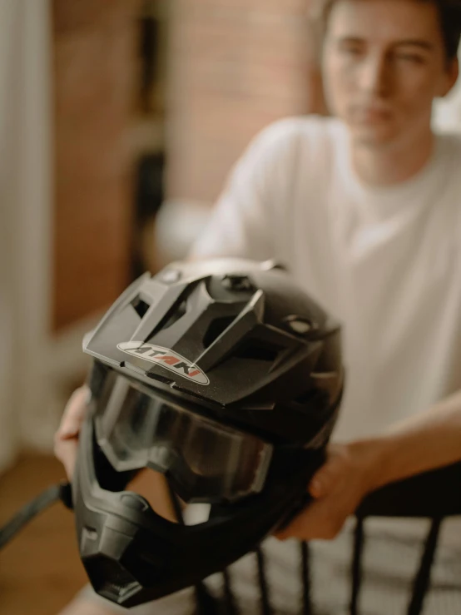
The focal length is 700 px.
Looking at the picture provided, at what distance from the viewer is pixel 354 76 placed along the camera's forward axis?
3.37 ft

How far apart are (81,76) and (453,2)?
1.47 m

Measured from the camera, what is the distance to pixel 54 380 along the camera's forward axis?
2.25 meters

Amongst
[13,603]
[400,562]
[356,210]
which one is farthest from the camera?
[13,603]

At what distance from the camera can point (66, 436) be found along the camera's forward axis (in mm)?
867

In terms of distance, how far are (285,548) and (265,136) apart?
2.32 feet

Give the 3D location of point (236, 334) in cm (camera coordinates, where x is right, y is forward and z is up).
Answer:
(1, 72, -3)

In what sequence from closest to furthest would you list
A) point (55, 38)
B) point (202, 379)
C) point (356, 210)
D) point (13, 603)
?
1. point (202, 379)
2. point (356, 210)
3. point (13, 603)
4. point (55, 38)

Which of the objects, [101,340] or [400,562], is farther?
[400,562]

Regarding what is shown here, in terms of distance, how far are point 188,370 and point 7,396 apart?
1.41 meters

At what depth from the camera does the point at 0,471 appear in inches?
75.3

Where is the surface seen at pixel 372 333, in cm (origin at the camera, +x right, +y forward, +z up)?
(24, 117, -4)

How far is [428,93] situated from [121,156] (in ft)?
5.24

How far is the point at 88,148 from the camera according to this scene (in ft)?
7.50

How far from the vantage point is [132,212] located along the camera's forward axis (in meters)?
2.59

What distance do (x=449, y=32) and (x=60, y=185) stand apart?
1.45m

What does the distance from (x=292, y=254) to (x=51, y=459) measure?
3.67 ft

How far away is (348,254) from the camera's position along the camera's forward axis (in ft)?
3.85

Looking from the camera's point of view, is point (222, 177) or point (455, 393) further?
point (222, 177)

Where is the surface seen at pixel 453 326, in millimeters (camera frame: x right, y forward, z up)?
(349, 1094, -30)

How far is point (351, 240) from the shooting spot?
1.18 m

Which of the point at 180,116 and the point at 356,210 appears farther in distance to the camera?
the point at 180,116

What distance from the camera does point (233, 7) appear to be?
92.3 inches
